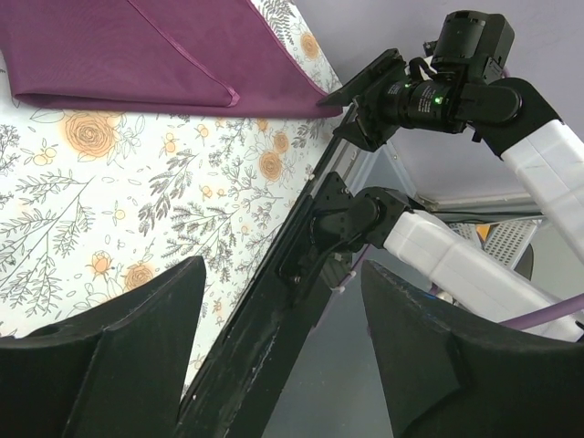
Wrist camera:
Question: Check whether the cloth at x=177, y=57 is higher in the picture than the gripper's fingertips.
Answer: Yes.

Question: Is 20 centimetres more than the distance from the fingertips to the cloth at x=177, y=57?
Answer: No.

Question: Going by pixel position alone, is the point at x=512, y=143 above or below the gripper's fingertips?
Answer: Above.

